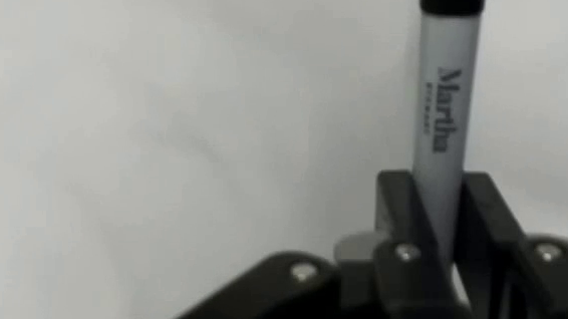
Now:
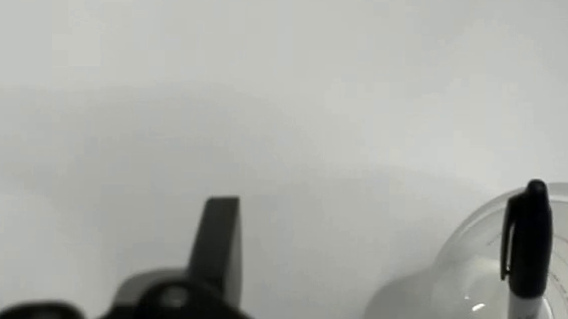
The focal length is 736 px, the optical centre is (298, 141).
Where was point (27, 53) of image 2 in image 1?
[104, 219]
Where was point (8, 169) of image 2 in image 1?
out of view
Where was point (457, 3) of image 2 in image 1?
[497, 51]
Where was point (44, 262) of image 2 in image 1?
out of view
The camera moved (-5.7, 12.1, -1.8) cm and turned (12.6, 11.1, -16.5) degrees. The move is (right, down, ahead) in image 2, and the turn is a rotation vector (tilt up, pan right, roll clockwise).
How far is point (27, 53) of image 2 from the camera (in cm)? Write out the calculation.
Match in image 1: (104, 219)
Lens distortion: small
Without the rotation = (104, 219) rotated by (-12.6, -11.1, 16.5) degrees = (-111, 311)
Parallax in y = 311 - 53 = 258 px
Pixels from centre = 311 - 141 = 170 px
Depth = (focal length · move down - pixels from centre · move ahead) / parallax = (736 · 12.1 - 170 · (-1.8)) / 258 = (8905.6 - (-306)) / 258 = 9211.6 / 258 = 35.7 cm
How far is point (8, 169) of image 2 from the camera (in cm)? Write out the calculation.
Match in image 1: out of view, so can't triangulate
Estimated depth ≈ 34.5 cm
